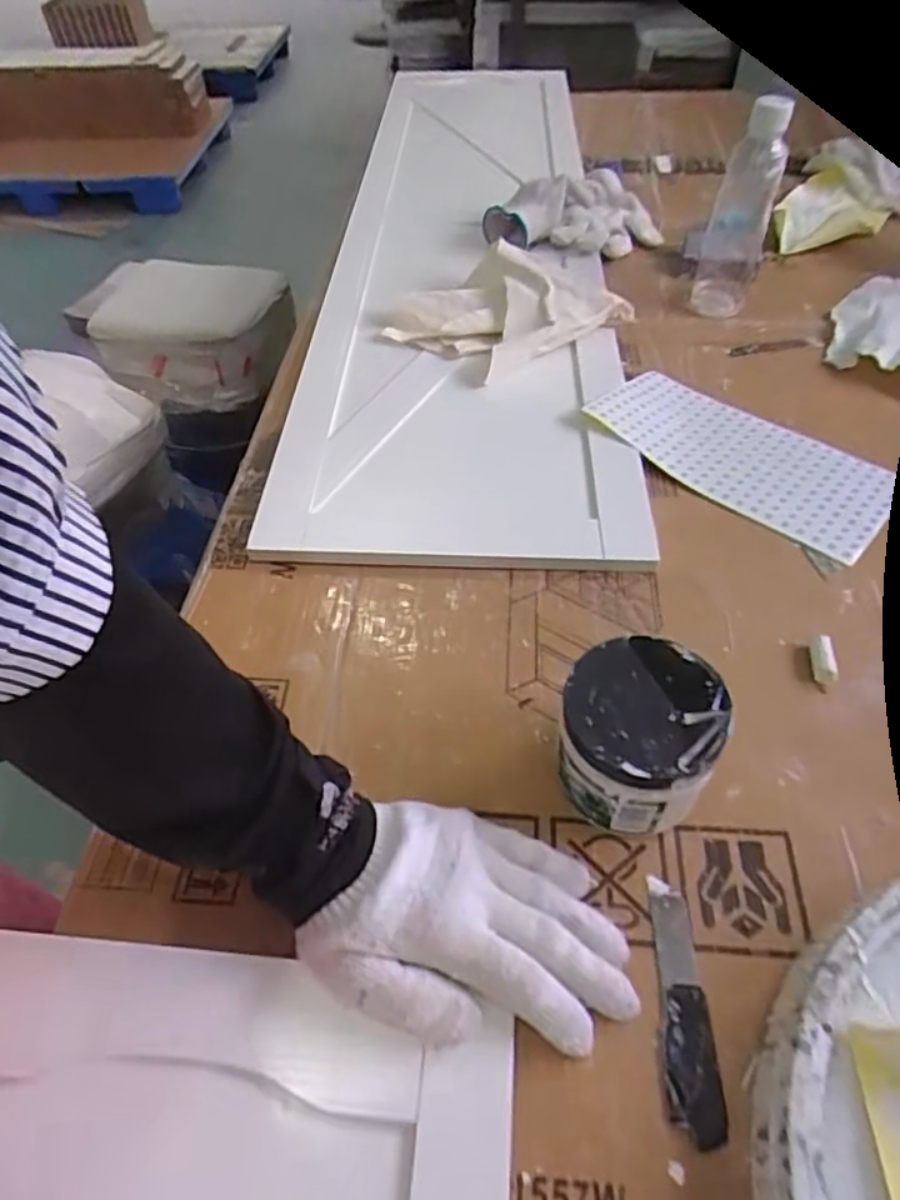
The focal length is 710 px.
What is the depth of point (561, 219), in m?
0.727
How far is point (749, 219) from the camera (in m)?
0.612
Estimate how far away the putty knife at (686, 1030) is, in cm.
33.4
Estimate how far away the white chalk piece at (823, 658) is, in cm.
43.6
